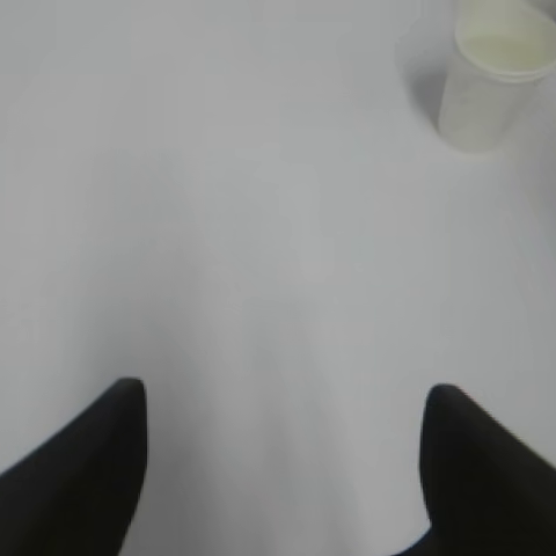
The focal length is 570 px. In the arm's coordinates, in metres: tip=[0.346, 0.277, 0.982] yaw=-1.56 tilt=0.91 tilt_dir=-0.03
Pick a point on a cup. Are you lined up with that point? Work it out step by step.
Cup: pixel (497, 72)
Going straight down, the gripper lands at: (262, 536)
Offset right in the picture ≈ 0.143 m
Offset up in the picture ≈ 0.268 m
Picture right, in the arm's axes = (cos(yaw), sin(yaw)) = (cos(-1.56), sin(-1.56)) = (0.011, -1.000)
Picture up, in the arm's axes = (-sin(yaw), cos(yaw)) = (1.000, 0.011)
Move = offset right * picture right + offset up * picture up = 0.143 * (0.011, -1.000) + 0.268 * (1.000, 0.011) = (0.270, -0.140) m
Goal = tip + move = (0.346, 0.277) + (0.270, -0.140) = (0.616, 0.137) m
Distance to move = sqrt(0.270^2 + (-0.140)^2) = 0.304 m
Lined up (within 0.02 m)? 0.304 >= 0.02, so no
